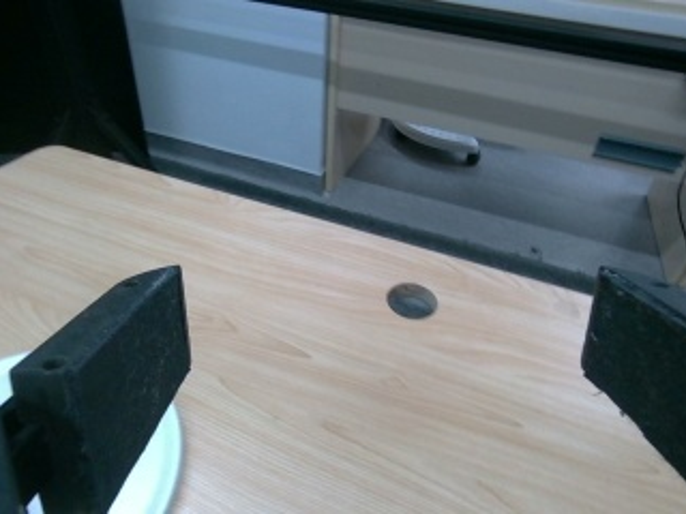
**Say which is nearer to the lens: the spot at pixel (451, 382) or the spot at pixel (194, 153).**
spot at pixel (451, 382)

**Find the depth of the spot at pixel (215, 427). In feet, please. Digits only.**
1.1

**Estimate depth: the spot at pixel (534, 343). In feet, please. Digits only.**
1.4

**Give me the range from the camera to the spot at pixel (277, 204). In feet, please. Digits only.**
5.2

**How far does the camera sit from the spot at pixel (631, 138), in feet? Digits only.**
4.0

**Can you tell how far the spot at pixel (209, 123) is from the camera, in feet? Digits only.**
5.4

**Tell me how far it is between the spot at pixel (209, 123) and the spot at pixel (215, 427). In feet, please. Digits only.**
4.9

